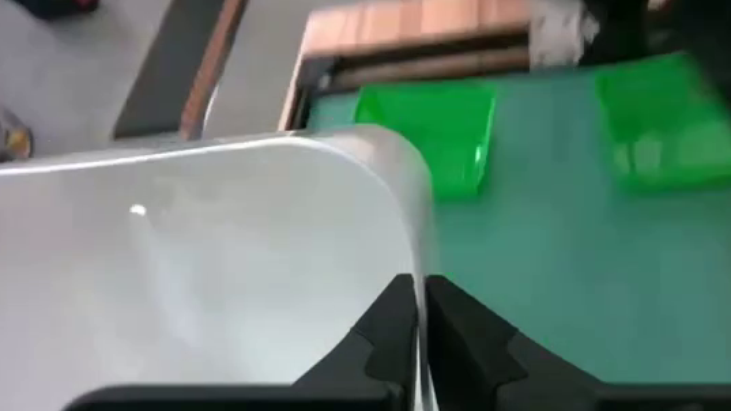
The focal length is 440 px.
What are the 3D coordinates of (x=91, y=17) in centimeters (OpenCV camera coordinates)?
(-173.1, -119.4, 285.6)

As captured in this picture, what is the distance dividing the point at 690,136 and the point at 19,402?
0.513 m

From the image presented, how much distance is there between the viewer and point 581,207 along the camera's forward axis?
40.6cm

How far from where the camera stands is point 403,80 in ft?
1.843

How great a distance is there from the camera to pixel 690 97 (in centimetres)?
41.1

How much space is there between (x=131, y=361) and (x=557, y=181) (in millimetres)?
386

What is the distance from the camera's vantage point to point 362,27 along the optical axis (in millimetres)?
634

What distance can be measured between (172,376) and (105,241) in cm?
6.0

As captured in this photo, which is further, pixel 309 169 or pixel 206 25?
pixel 206 25

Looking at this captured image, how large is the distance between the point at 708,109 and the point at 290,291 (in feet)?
1.440

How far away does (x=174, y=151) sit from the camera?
0.526 ft

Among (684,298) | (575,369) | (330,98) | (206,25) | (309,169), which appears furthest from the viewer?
(206,25)

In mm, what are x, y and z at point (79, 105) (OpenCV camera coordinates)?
(-1541, -539, 2426)

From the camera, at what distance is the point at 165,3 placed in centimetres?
260.9

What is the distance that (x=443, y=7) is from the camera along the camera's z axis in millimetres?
594

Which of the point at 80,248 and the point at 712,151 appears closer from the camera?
the point at 80,248

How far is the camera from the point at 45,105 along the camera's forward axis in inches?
100.79
